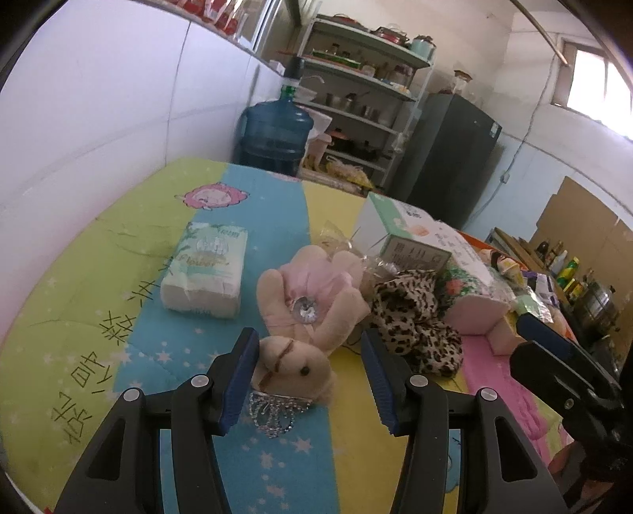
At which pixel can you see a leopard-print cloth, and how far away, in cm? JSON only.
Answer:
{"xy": [415, 320], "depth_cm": 16.2}

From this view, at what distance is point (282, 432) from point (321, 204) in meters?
0.292

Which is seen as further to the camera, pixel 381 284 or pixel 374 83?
pixel 374 83

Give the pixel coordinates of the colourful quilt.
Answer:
[99,316]

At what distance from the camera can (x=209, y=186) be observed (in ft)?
0.965

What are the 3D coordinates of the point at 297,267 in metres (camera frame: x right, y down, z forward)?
(-0.009, -0.002, 0.153)

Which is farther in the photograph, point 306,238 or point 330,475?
point 306,238

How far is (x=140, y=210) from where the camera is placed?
0.711ft

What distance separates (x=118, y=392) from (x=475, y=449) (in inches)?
6.51

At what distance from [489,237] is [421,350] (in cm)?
170.3

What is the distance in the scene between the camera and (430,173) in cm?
168.2

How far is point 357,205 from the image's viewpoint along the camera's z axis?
0.384 m

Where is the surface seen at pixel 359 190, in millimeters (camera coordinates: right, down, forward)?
(199, -343, 991)

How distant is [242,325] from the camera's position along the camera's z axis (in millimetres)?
157

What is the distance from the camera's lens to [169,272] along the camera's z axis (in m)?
0.138

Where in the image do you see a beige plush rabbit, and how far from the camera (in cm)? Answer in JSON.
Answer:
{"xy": [305, 312], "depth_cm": 13.4}

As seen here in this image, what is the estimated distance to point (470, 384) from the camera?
16.5 centimetres

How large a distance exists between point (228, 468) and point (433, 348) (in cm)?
15.1

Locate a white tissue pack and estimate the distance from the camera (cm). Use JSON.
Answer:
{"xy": [206, 273], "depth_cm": 14.8}

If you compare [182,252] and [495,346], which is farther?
[495,346]

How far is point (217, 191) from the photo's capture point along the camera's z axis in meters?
0.288
